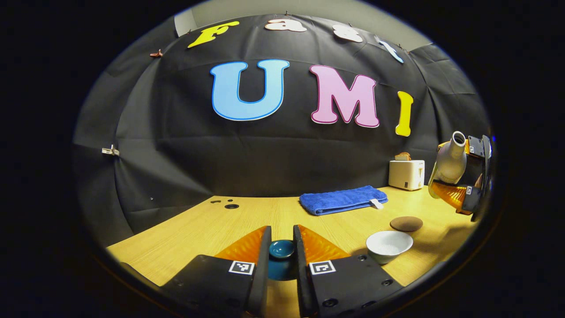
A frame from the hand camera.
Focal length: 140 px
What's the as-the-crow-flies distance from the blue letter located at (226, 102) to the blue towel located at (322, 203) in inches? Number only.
22.5
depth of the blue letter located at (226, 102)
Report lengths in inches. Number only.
19.5
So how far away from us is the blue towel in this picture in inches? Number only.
17.9
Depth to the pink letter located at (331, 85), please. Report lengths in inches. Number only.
20.0
